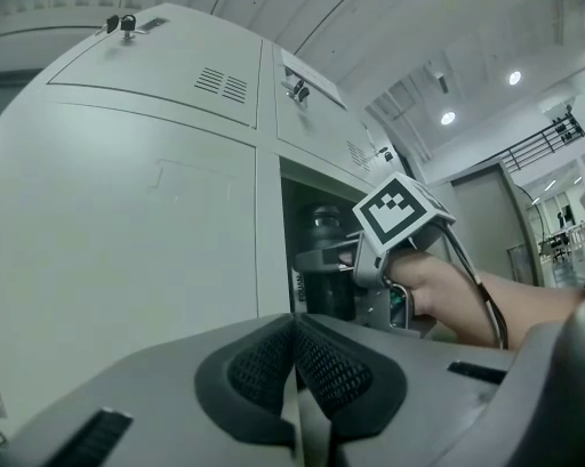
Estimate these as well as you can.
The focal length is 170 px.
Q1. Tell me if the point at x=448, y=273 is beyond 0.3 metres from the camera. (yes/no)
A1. no

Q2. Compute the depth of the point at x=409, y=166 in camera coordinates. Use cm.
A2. about 543.2 centimetres

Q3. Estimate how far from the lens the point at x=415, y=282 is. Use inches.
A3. about 5.9 inches

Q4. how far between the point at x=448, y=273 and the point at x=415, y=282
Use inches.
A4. about 1.5 inches

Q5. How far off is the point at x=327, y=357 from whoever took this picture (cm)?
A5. about 7.5 centimetres

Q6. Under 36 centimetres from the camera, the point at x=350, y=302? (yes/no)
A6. yes

